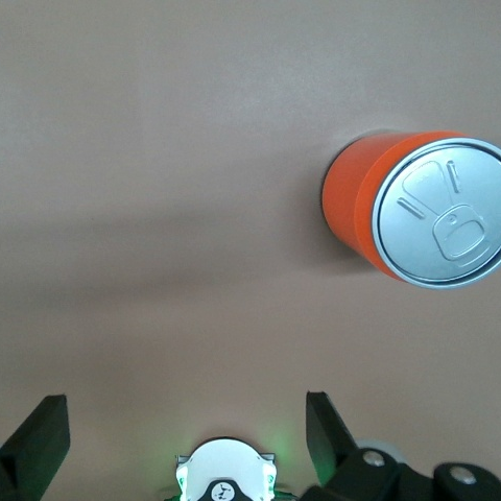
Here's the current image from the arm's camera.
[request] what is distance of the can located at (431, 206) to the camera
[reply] approximately 42.0 cm
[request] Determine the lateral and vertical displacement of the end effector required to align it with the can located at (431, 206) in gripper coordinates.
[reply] right 24.0 cm, up 7.8 cm
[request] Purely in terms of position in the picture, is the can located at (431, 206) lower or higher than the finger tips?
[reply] higher
